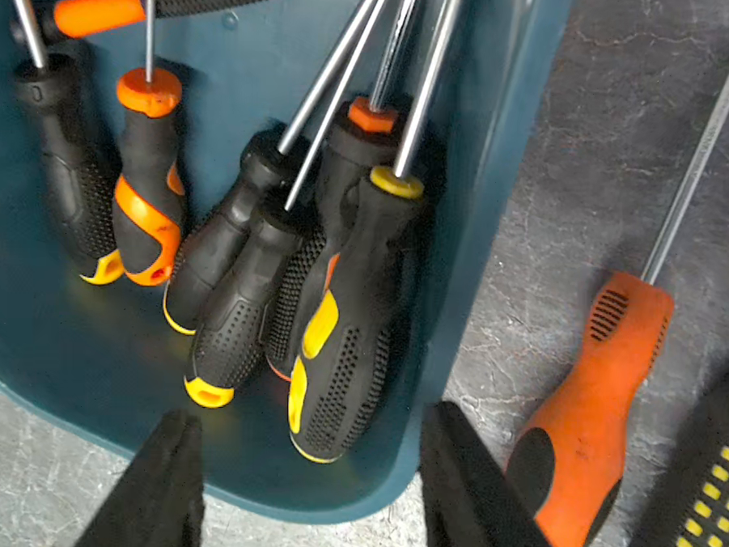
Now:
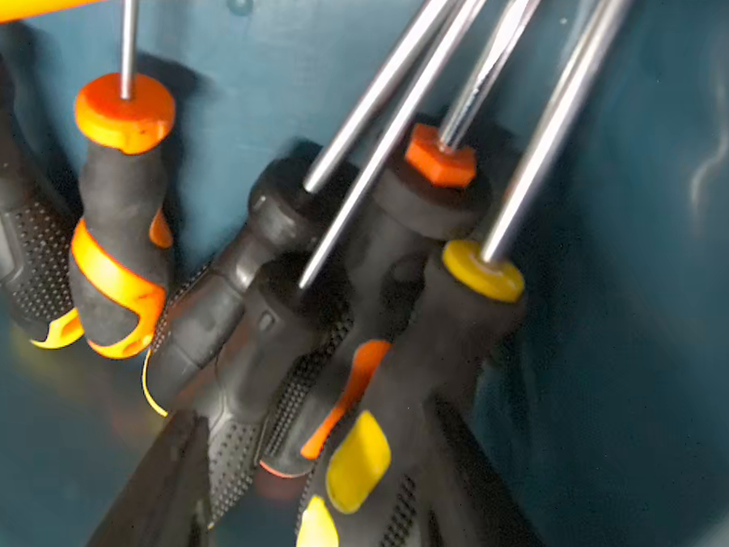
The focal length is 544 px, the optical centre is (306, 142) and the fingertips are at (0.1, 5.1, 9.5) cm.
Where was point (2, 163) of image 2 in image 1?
[72, 134]
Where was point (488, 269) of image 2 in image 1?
[398, 181]
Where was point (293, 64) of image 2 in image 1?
[266, 64]
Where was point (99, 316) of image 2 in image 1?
[133, 245]
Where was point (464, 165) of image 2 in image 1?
[386, 118]
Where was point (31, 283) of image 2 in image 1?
[87, 224]
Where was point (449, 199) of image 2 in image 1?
[376, 139]
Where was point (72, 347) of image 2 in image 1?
[113, 284]
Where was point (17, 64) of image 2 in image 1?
[84, 70]
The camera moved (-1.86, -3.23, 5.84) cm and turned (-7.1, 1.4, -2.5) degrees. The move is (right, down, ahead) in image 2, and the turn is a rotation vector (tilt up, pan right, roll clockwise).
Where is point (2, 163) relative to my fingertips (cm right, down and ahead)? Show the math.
Same point in image 1: (72, 134)
Lens distortion: small
Corrected for the turn = (72, 134) rotated by (7.1, -1.4, 2.5) degrees = (56, 55)
Shift in y = 55 - 163 = -108 px
Pixels from centre = 55 - 142 = -87 px
Depth = (focal length * move down - pixels from centre * move ahead) / shift = (544 * (-3.23) - (-87) * 5.84) / (-108) = (-1757.12 - (-508.08)) / (-108) = -1249.04 / (-108) = 11.6 cm
Right of the camera = (x - centre x) * depth / focal length = (2 - 306) * 11.6 / 544 = -6.5 cm
Down from the camera = (y - centre y) * depth / focal length = (163 - 142) * 11.6 / 544 = 0.4 cm
Offset = (right, down, depth) - fingertips = (-6.5, 0.4, 11.6) - (0.1, 5.1, 9.5) = (-6.6, -4.7, 2.1) cm
Is that point where the fingertips would close? no
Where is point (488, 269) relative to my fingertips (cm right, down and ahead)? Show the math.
Same point in image 1: (398, 181)
Lens distortion: small
Corrected for the turn = (398, 181) rotated by (7.1, -1.4, 2.5) degrees = (384, 117)
Shift in y = 117 - 269 = -152 px
Pixels from centre = 117 - 142 = -25 px
Depth = (focal length * move down - pixels from centre * move ahead) / shift = (544 * (-3.23) - (-25) * 5.84) / (-152) = (-1757.12 - (-146)) / (-152) = -1611.12 / (-152) = 10.6 cm
Right of the camera ~ 3.5 cm
Down from the camera ~ 2.3 cm
Offset = (right, down, depth) - fingertips = (3.5, 2.3, 10.6) - (0.1, 5.1, 9.5) = (3.4, -2.8, 1.1) cm
Is that point where the fingertips would close? no
